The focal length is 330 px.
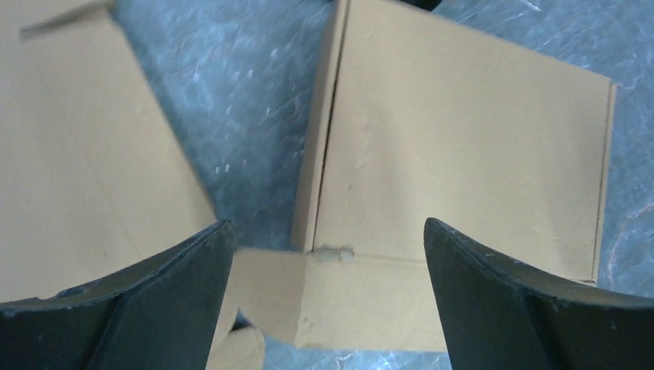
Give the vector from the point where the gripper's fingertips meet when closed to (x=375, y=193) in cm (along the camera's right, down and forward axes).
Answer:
(3.1, -1.4, 7.8)

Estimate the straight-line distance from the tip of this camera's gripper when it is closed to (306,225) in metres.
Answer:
0.07

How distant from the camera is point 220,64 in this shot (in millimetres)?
258

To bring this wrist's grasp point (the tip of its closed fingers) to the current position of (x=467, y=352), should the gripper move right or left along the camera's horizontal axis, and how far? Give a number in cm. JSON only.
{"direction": "right", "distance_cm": 4.4}

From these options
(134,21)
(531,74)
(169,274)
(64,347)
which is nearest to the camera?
(64,347)

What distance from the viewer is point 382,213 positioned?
0.748ft

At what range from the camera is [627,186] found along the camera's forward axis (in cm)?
38.7

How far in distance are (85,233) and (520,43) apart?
0.42 meters

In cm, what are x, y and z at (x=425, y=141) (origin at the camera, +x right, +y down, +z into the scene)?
(6.7, -3.2, 23.9)

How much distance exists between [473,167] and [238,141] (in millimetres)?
182

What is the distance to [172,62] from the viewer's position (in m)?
0.25

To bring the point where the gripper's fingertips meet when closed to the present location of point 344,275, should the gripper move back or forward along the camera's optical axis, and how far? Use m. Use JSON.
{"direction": "forward", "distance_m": 0.068}

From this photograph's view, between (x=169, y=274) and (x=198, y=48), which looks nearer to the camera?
(x=169, y=274)

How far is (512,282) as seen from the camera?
0.262 feet

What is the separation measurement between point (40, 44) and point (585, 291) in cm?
29.5

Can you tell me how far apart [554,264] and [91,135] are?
0.36 m

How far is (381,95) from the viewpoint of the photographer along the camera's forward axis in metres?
0.23

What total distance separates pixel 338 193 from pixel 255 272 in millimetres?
73

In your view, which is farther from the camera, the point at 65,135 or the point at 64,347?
the point at 65,135

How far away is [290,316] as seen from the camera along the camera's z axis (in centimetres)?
20.6

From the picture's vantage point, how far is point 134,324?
0.07m

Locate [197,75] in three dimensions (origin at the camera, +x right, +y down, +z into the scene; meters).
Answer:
(-0.103, -0.085, 0.253)

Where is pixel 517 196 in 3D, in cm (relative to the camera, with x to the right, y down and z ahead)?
(14.7, 0.9, 26.2)

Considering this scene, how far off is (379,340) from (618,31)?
0.45 metres

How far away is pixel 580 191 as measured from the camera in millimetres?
282

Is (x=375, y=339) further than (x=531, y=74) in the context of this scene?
No

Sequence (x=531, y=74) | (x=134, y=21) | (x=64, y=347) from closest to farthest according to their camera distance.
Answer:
(x=64, y=347) < (x=134, y=21) < (x=531, y=74)
